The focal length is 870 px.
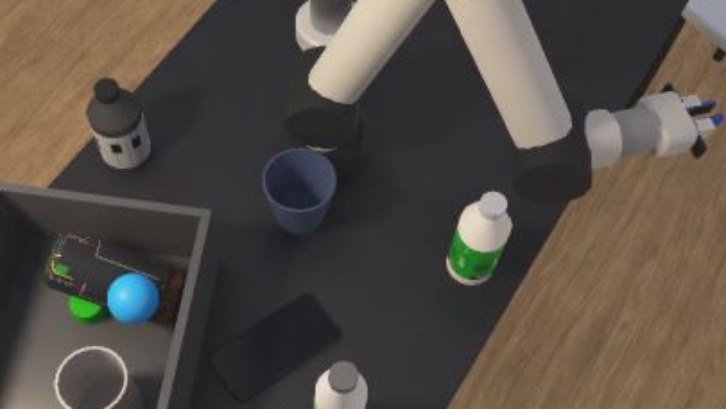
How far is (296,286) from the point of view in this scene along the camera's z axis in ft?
3.570

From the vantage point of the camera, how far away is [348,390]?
0.850m

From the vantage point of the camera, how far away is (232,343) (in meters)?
1.036

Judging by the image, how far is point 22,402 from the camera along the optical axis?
3.242ft

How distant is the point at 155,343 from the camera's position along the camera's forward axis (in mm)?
1035

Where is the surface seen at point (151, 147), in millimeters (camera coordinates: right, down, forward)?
(-286, -75, 1166)

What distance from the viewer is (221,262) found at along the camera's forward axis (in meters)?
1.098

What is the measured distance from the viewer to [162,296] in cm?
99.4

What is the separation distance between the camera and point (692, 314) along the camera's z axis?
6.704ft

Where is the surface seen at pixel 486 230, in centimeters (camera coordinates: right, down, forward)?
(14.0, 3.1, 100.0)

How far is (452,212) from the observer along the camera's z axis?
3.788 feet

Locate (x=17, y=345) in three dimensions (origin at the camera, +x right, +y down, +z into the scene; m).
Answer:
(-0.420, 0.171, 1.023)
